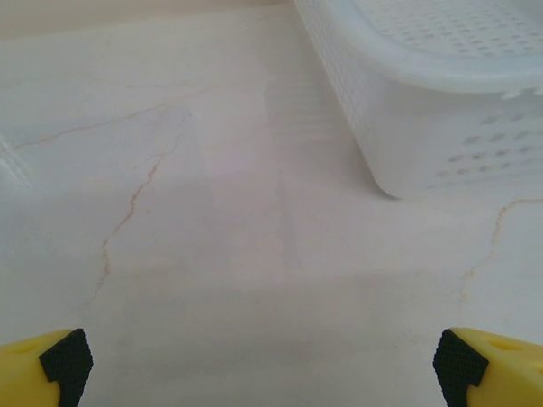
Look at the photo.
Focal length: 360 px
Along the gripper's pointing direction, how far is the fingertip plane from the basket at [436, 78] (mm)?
36 mm.
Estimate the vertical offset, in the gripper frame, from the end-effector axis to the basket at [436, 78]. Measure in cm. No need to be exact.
6 cm up.
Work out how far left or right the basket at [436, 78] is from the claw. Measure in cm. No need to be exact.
5 cm to the right.
